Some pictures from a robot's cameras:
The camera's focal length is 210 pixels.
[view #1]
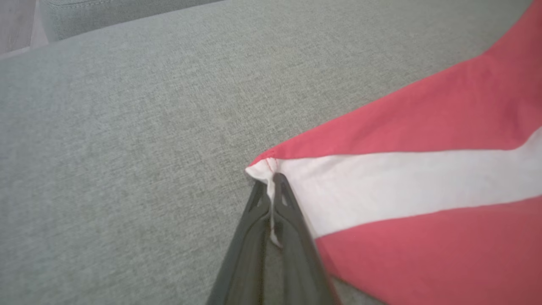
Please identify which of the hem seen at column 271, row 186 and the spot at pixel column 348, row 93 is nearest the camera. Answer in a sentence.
Measured from the camera, the closer of the hem seen at column 271, row 186 and the spot at pixel column 348, row 93 is the hem seen at column 271, row 186.
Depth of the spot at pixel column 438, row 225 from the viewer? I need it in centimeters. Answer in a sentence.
The spot at pixel column 438, row 225 sits 8.9 cm from the camera.
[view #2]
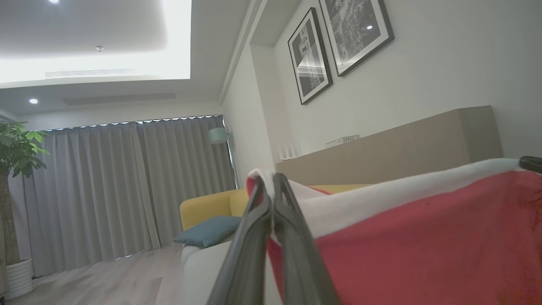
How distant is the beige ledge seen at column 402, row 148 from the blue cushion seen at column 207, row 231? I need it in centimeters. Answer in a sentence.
A straight line from the blue cushion seen at column 207, row 231 to the beige ledge seen at column 402, row 148 would be 148.4 cm long.
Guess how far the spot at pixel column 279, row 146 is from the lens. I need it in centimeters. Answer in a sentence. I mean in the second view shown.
The distance between the lens and the spot at pixel column 279, row 146 is 209.1 cm.
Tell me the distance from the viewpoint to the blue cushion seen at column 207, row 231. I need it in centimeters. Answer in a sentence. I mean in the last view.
The camera's distance to the blue cushion seen at column 207, row 231 comes out to 167.2 cm.
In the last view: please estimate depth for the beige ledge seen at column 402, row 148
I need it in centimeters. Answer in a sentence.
The beige ledge seen at column 402, row 148 lies at roughly 82.4 cm from the camera.
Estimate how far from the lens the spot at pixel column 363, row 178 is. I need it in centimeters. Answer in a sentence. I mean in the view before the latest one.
The estimated depth of the spot at pixel column 363, row 178 from the camera is 10.1 cm.
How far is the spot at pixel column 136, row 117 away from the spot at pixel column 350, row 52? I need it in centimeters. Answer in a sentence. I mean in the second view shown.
The Euclidean distance from the spot at pixel column 136, row 117 to the spot at pixel column 350, row 52 measures 348.9 cm.
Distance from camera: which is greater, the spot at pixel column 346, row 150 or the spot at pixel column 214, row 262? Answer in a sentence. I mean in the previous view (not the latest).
Of the two, the spot at pixel column 346, row 150 and the spot at pixel column 214, row 262, the farther is the spot at pixel column 346, row 150.
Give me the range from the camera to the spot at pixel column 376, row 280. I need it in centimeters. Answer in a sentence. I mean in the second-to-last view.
The range from the camera to the spot at pixel column 376, row 280 is 7.9 cm.
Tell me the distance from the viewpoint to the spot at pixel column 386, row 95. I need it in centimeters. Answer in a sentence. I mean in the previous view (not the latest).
The picture puts the spot at pixel column 386, row 95 at a depth of 13.1 cm.
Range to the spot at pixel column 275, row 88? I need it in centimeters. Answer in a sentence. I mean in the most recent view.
Seen from the camera, the spot at pixel column 275, row 88 lies at a depth of 219.5 cm.
